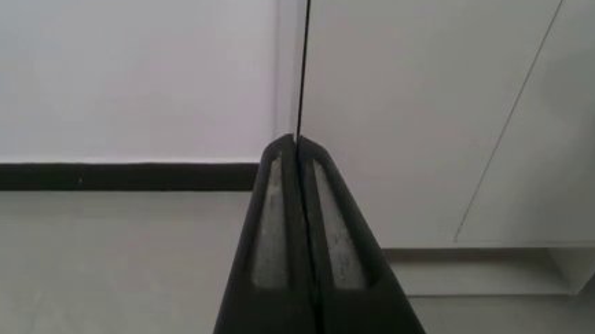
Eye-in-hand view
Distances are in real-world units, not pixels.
[request] Please determine how far apart pixel [401, 51] and pixel [11, 213] are. Roughly is fine. Reply in plain English.
[reply] Around 78 cm, point to point.
[request] How far away does pixel [401, 51] sit from the point where this was shot? Roughly is fine. Reply in plain English.
[reply] Its depth is about 49 cm.
[request] Estimate the distance between the camera and pixel [120, 22]. Roughly is fine. Reply in plain English.
[reply] I'd say 70 cm.
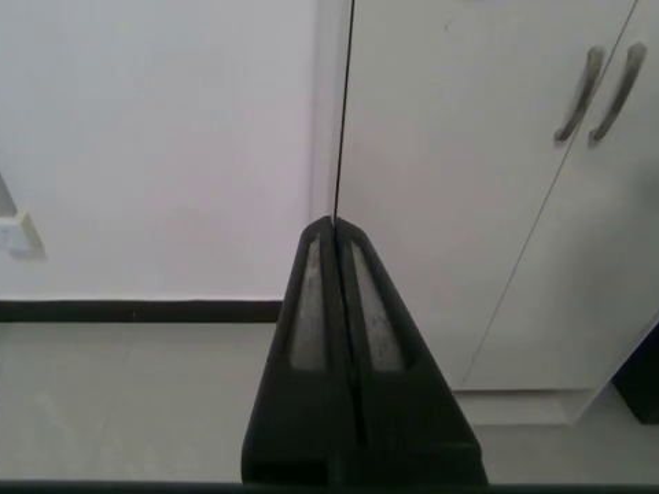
[request] Please determine how far apart pixel [6, 402] and pixel [183, 408] are. Roughly is fine. Reply in plain English.
[reply] Around 36 cm, point to point.
[request] How far away does pixel [39, 236] sit from the point where this was shot? Roughly is fine. Reply in plain English.
[reply] Its depth is about 83 cm.
[request] Estimate the distance between the camera and pixel [606, 428]. Roughly is fine. Reply in plain English.
[reply] I'd say 96 cm.
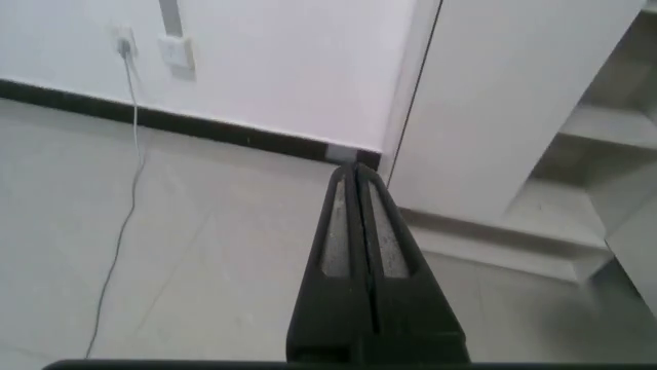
[request] Please determine how far apart pixel [400, 78] and pixel [256, 88] are. Roughly is fine. Reply in plain English.
[reply] Around 39 cm, point to point.
[request] How far away does pixel [607, 106] sit from the point where this was shot? Roughly is fine. Reply in plain English.
[reply] Its depth is about 69 cm.
[request] Estimate the distance between the camera and pixel [593, 346]. Roughly is fine. Reply in plain English.
[reply] I'd say 70 cm.
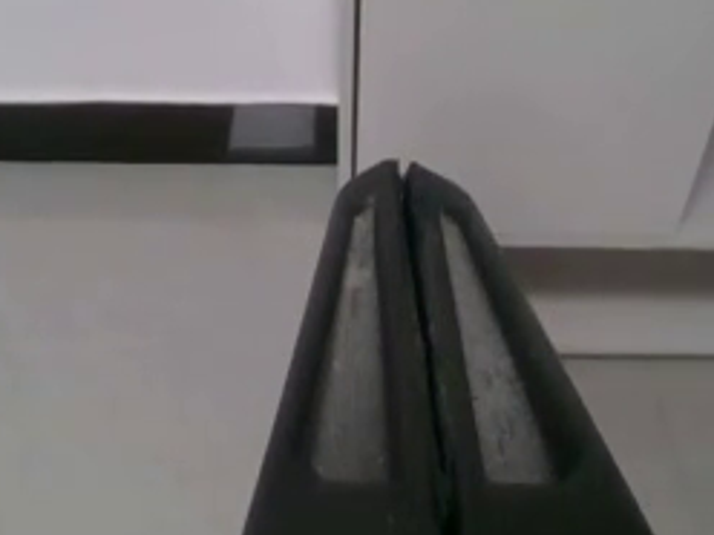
[request] Please determine how far apart pixel [660, 510] and pixel [266, 306] are. Roughly is fine. Reply in plain English.
[reply] Around 37 cm, point to point.
[request] How far away does pixel [30, 490] sit from the point where this was shot? Roughly is fine. Reply in plain English.
[reply] Its depth is about 73 cm.
[request] Estimate the distance between the camera and pixel [660, 510]. Roughly is fine. Reply in plain English.
[reply] I'd say 74 cm.
